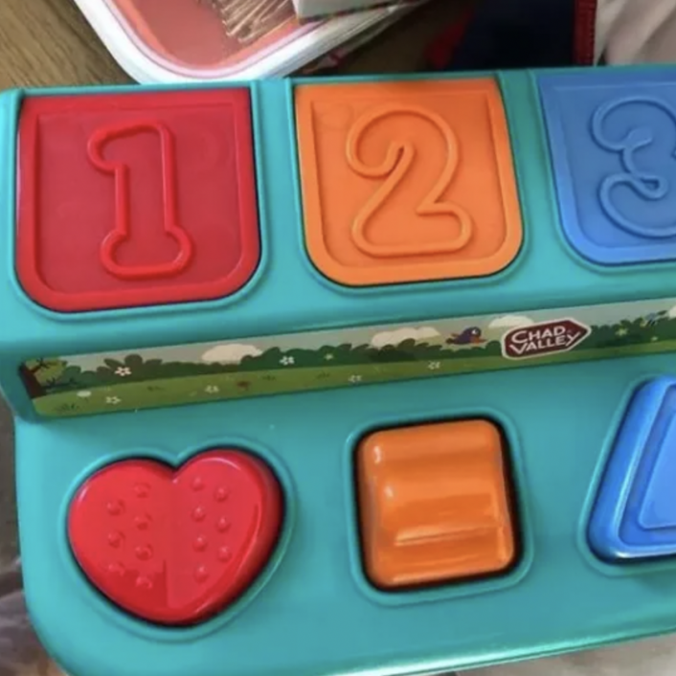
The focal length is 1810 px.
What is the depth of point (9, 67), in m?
0.605
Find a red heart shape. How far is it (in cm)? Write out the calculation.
Position in the image: (175, 531)
Opposite edges: (74, 553), (281, 512)
Size in pixels = √((281 - 74)² + (553 - 512)²) = 211 px
Real size ≈ 5.7 cm
Distance = focal length × real size / size in pixels = 1810 × 5.7 / 211 = 48.9 cm
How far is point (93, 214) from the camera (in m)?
0.488
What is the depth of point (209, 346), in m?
0.490
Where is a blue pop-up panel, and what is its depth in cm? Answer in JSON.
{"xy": [648, 164], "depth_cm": 52.0}
